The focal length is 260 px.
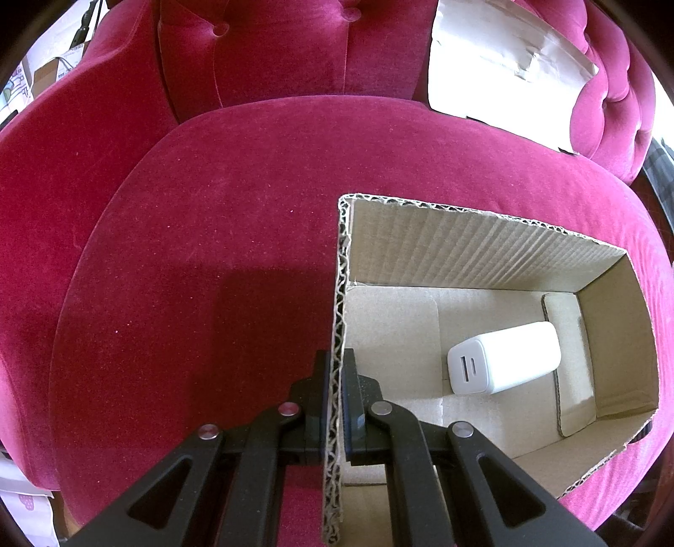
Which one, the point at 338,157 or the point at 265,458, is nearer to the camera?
the point at 265,458

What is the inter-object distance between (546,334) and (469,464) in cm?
14.1

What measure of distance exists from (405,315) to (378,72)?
0.43m

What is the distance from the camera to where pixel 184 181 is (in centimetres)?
25.7

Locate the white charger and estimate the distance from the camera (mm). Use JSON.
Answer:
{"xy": [504, 364], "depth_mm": 141}

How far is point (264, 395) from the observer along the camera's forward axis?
0.533ft

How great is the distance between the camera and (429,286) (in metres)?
0.21

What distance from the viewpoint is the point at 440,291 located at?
0.21 meters

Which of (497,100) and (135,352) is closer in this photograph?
(135,352)

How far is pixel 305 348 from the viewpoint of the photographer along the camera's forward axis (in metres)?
0.18

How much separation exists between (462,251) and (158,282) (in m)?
0.26

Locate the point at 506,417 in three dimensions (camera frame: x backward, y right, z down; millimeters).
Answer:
(-169, 133, 100)

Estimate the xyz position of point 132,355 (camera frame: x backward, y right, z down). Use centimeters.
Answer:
(-17.0, -18.2, 5.2)

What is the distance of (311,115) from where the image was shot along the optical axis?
31.2 centimetres

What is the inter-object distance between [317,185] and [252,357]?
172 millimetres

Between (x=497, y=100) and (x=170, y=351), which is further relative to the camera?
(x=497, y=100)

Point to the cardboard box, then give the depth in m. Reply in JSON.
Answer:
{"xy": [485, 248], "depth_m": 0.167}

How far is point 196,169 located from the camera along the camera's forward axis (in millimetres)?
265

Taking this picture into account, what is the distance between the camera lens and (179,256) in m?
0.21
